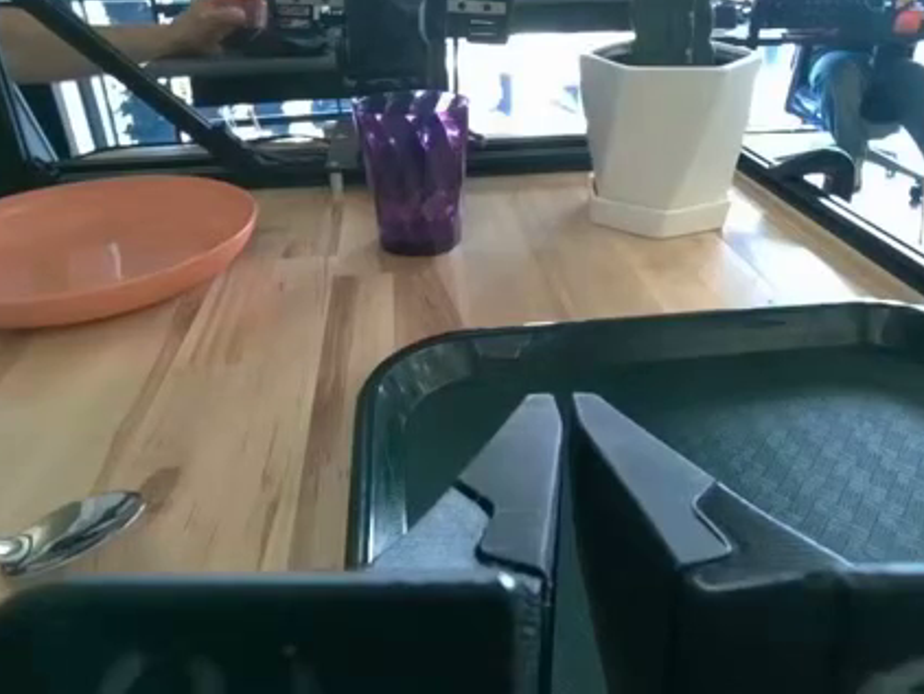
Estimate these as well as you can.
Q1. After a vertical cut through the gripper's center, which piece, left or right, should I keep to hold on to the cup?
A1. left

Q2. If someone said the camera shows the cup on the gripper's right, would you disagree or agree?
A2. disagree

